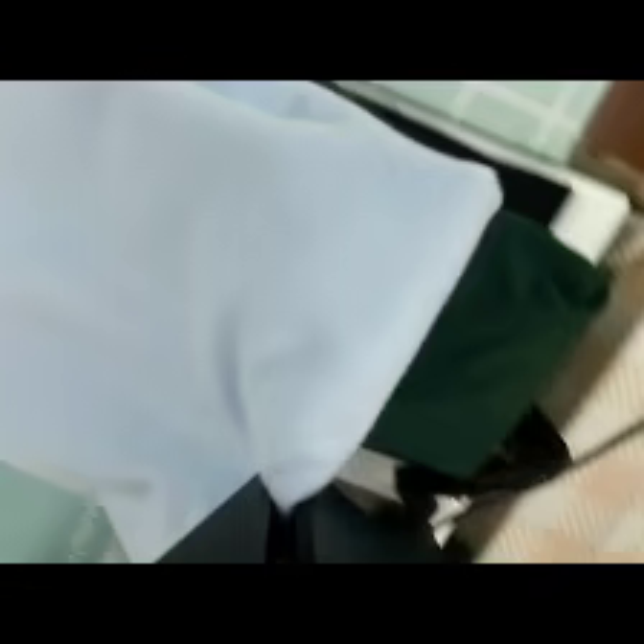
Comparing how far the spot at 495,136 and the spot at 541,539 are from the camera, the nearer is the spot at 495,136.
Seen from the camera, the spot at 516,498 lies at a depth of 492mm.
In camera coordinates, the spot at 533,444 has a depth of 468mm.
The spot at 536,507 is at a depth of 494mm.
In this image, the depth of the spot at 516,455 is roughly 469mm.
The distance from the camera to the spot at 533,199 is 414mm.
